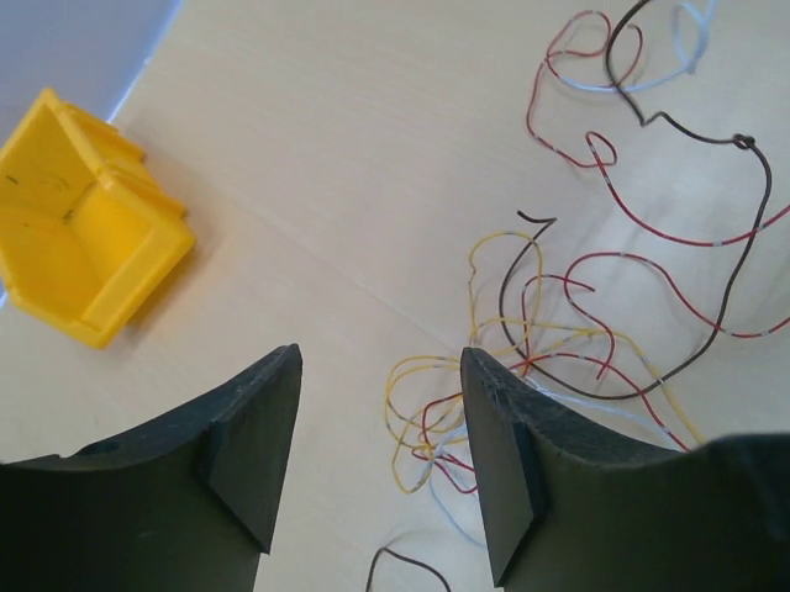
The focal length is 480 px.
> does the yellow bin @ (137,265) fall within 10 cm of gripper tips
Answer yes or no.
no
